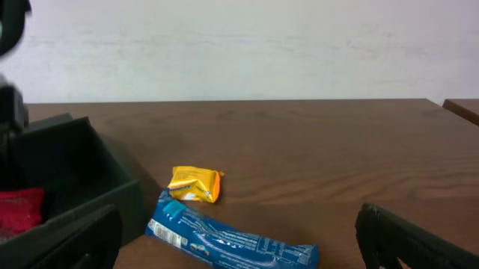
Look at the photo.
How should the TCP move vertically in its camera image, up or down, to point straight at the blue packet at (225, 247)?
Answer: down
Measure the gap from the fingertips to the yellow packet at (193, 186). Roughly is fine.
Answer: 223 millimeters
From the tips of the fingers, how far forward along the approach axis is the blue packet at (225, 247)? Roughly is fine.
Answer: 87 millimeters
Based on this wrist cam shot, is the blue packet at (225, 247) left of where the TCP is now? Yes or no?
Answer: yes
